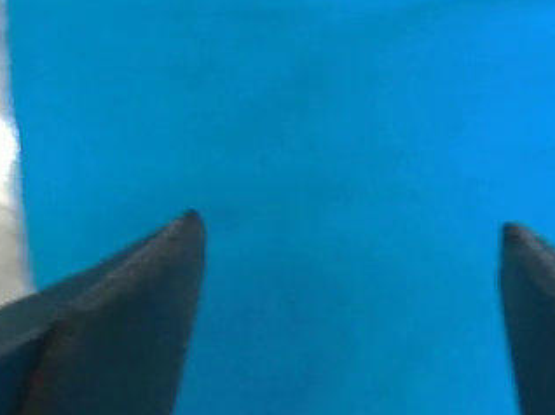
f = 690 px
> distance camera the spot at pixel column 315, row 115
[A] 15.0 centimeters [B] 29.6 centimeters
[B]
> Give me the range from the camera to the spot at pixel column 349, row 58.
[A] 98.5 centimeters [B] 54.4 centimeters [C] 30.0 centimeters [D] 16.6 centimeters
[C]
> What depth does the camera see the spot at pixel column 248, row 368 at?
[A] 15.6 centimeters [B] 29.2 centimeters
[B]
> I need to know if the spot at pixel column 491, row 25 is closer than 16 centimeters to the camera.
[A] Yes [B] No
[B]
